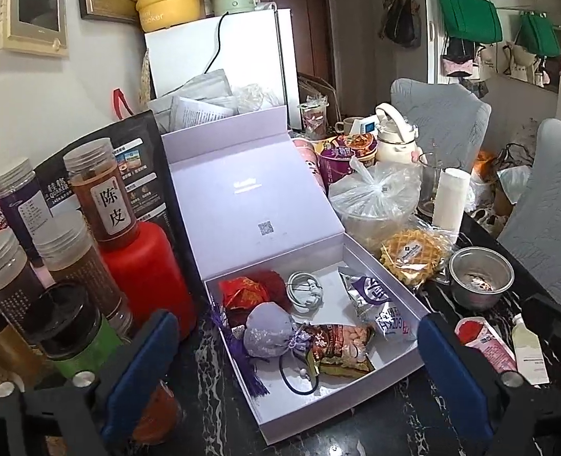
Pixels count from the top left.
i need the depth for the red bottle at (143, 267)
Depth: 325 mm.
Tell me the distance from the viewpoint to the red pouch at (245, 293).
I'd estimate 370 mm.
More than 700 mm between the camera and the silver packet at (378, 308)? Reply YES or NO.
NO
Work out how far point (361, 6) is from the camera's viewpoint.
The camera is 2572 mm from point (361, 6).
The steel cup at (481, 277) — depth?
The steel cup at (481, 277) sits about 403 mm away.
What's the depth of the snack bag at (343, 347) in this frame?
The depth is 320 mm.
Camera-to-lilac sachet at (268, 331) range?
It's 333 mm away.
